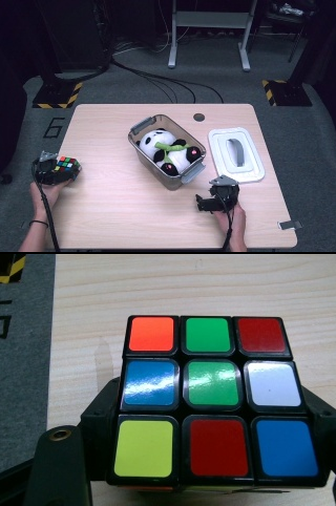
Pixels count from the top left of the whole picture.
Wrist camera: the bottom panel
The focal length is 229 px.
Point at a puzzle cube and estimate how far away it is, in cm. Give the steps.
Location: (210, 396)
Endpoints: (119, 403), (305, 403)
Size in the image = 305 - 119 = 186 px
Physical size ≈ 5.7 cm
Distance from the camera = focal length · physical size / size in the image = 229 · 5.7 / 186 = 7.0 cm
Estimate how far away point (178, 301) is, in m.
0.164
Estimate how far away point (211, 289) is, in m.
0.173
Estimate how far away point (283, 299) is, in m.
0.174
